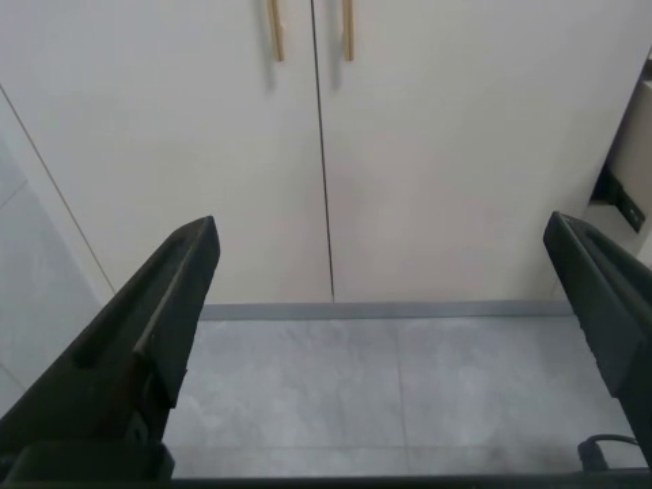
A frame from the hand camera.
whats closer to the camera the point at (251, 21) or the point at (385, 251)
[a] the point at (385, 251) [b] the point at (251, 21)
b
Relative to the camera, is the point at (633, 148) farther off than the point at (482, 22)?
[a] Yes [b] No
a
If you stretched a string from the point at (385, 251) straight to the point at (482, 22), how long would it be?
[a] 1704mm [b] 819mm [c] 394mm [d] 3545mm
c
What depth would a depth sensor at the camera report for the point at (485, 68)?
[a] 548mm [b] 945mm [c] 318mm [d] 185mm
a
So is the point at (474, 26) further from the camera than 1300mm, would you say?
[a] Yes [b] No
b
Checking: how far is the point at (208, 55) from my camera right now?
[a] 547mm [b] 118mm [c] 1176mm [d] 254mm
a
